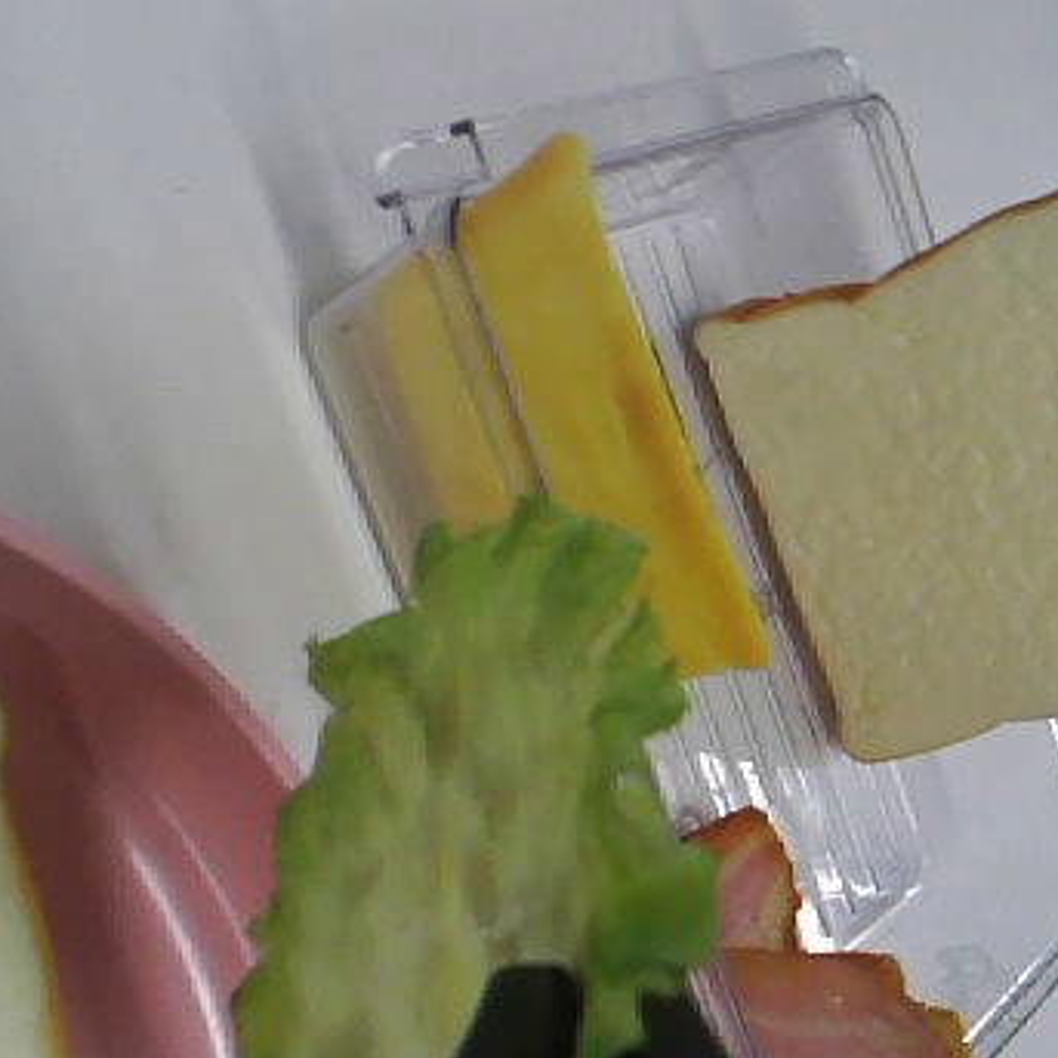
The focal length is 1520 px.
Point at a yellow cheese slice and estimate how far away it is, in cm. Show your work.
Position in the image: (599, 417)
Edge pixels: (512, 174), (699, 674)
Apparent span = √((699 - 512)² + (674 - 174)²) = 534 px
Actual span ≈ 7.7 cm
Distance = focal length × actual span / apparent span = 1520 × 7.7 / 534 = 21.9 cm
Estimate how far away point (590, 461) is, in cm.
22.7
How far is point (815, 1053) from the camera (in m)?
0.242
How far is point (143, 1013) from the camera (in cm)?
22.6
